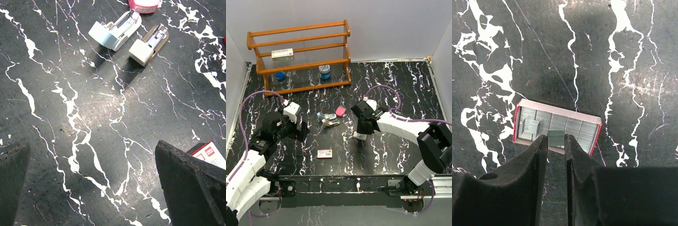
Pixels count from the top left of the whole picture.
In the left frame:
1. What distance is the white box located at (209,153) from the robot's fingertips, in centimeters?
Straight-line range from the fingertips to the white box located at (209,153): 17.8 cm.
